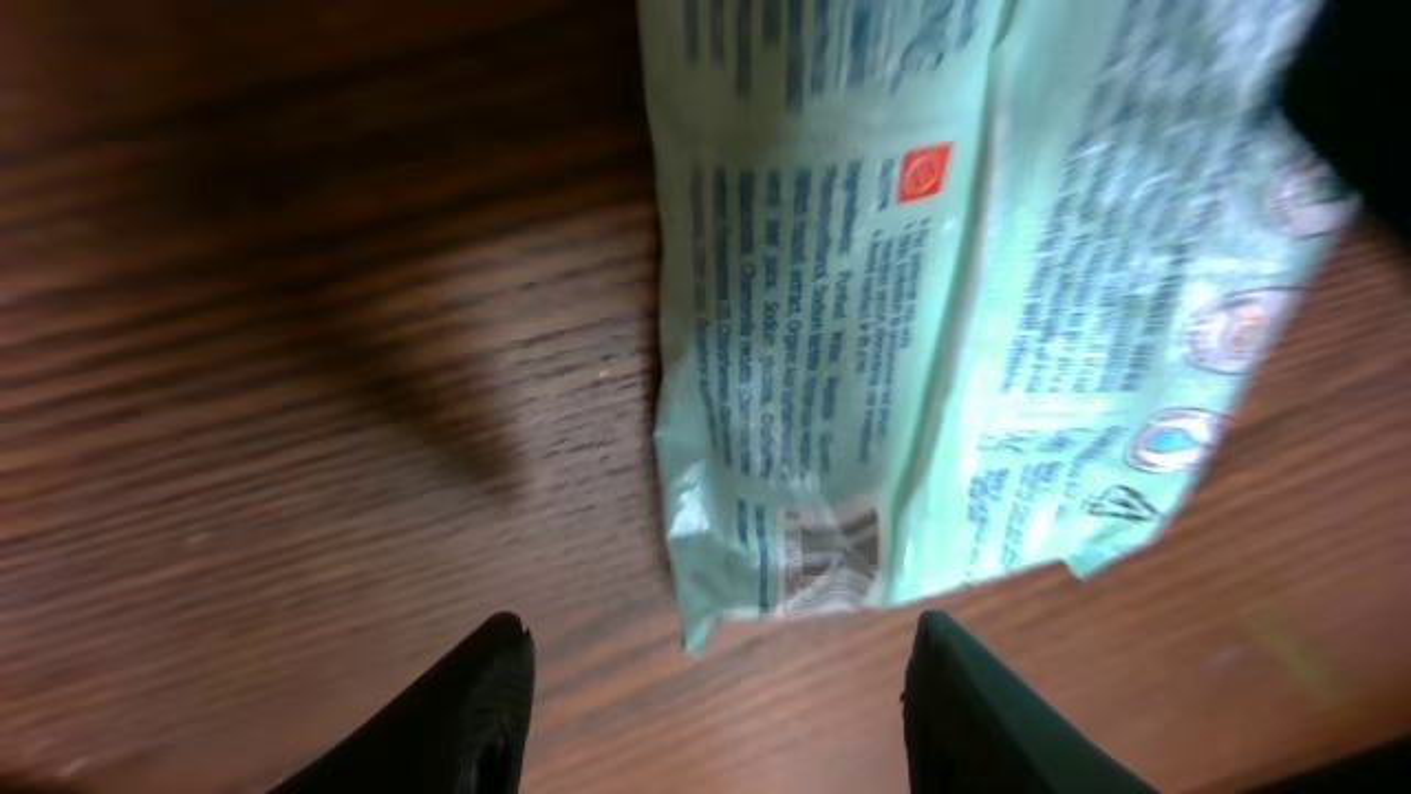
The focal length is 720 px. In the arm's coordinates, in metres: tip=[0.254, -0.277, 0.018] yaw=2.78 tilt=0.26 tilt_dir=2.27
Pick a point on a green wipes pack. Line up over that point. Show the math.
Green wipes pack: at (1006, 208)
Going straight down, the gripper lands at: (674, 542)
Error right in the picture ≈ 0.037 m
Error up in the picture ≈ 0.055 m
Picture right, in the arm's axes = (cos(yaw), sin(yaw)) = (cos(2.78), sin(2.78)) = (-0.935, 0.354)
Picture up, in the arm's axes = (-sin(yaw), cos(yaw)) = (-0.354, -0.935)
Move = error right × picture right + error up × picture up = 0.037 × (-0.935, 0.354) + 0.055 × (-0.354, -0.935) = (-0.054, -0.038) m
New position = tip + move = (0.254, -0.277) + (-0.054, -0.038) = (0.200, -0.315) m
Length of the move = √((-0.054)² + (-0.038)²) = 0.066 m
Lined up before the move (within 0.02 m)? 0.066 ≥ 0.02, so no
